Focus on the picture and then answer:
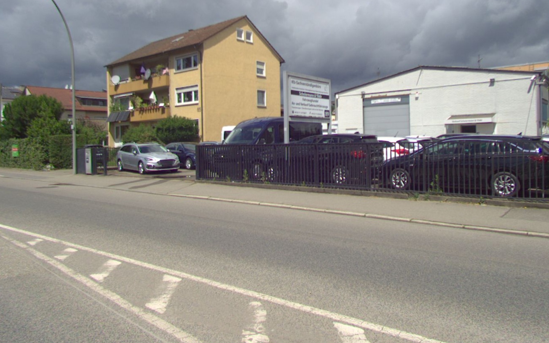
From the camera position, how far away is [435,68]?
98.1 ft

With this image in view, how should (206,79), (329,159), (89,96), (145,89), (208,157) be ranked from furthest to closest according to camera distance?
(89,96) → (145,89) → (206,79) → (208,157) → (329,159)

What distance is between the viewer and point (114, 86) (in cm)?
4152

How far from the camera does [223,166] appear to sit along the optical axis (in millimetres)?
15141

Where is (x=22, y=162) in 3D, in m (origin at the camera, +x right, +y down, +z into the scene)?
(-16.02, -0.57, 27.11)

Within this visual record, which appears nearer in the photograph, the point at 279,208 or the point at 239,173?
the point at 279,208

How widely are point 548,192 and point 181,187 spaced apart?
11.0 meters

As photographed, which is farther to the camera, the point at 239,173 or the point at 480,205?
the point at 239,173

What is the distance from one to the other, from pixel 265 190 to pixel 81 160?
12756mm

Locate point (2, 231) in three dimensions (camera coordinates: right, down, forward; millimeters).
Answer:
(-4677, 992, 7446)

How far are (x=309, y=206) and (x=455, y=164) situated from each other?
3.58 meters

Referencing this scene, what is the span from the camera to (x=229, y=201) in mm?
11560

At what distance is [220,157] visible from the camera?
15237mm

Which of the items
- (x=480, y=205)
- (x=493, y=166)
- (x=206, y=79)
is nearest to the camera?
(x=480, y=205)

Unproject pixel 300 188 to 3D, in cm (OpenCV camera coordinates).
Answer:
(77, 49, 1257)

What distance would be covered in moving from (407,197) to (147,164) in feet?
43.0

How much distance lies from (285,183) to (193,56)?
24.2 metres

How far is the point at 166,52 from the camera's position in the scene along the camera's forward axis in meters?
35.1

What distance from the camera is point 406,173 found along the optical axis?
38.0 ft

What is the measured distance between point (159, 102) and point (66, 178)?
20.1 meters

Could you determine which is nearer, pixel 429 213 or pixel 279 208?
pixel 429 213

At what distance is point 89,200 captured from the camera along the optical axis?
12.0m

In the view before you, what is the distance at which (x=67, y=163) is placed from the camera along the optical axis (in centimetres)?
2583
